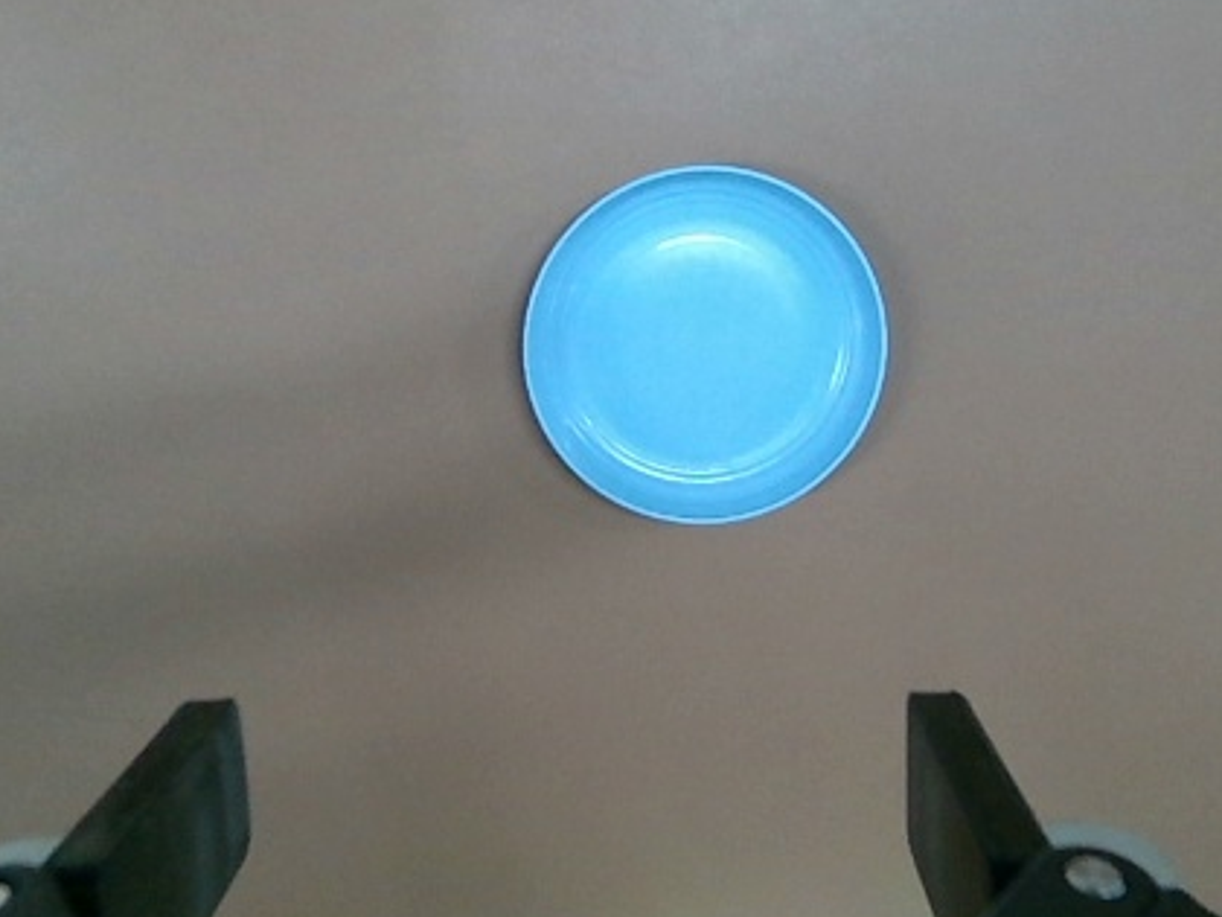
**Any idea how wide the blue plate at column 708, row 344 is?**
The blue plate at column 708, row 344: about 19.9 centimetres.

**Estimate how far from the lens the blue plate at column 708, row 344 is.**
I'd estimate 63.1 centimetres.

